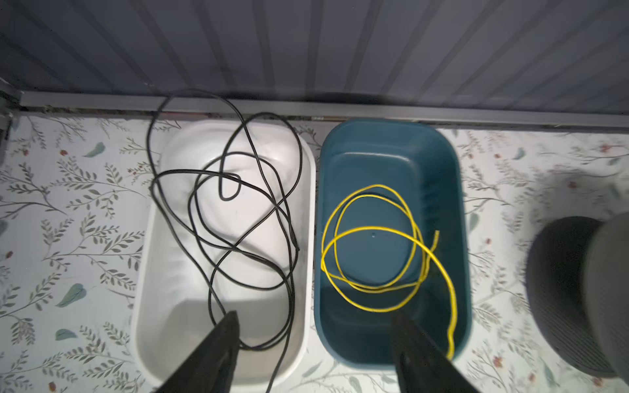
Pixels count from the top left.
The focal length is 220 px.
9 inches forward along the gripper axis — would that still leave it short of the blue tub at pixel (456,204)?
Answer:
no
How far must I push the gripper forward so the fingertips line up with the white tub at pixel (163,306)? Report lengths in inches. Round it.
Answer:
4 inches
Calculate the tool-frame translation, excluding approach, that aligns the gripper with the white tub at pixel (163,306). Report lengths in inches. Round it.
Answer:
6 inches to the left, then 5 inches down
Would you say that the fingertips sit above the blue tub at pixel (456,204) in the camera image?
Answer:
no
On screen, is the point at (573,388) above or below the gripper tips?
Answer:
below
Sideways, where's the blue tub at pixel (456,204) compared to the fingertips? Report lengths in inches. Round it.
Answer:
7 inches to the right
